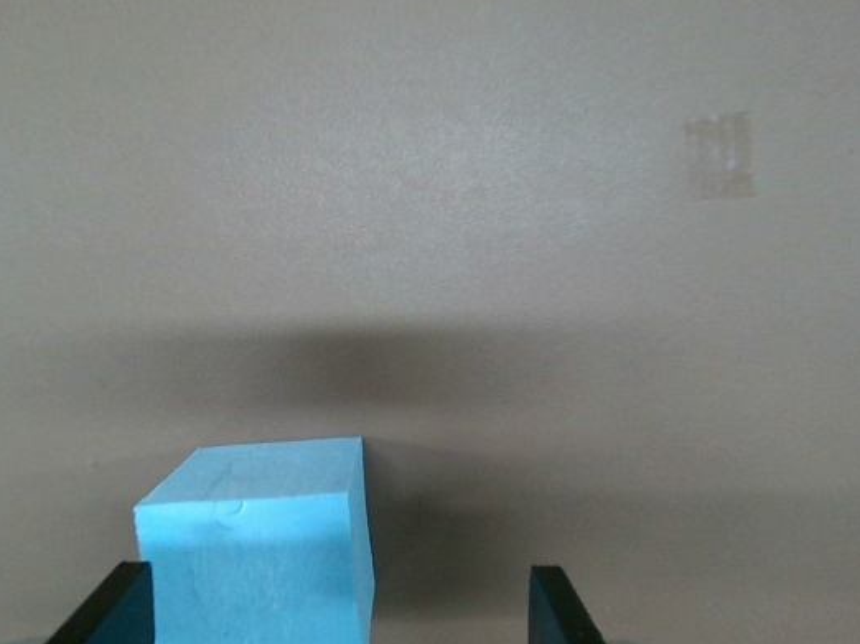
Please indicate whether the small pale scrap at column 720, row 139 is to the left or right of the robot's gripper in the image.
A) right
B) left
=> A
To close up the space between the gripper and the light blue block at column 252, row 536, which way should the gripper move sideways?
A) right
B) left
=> B
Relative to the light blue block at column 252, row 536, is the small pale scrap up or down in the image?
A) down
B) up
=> B
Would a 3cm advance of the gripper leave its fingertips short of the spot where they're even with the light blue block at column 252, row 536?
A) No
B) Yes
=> A
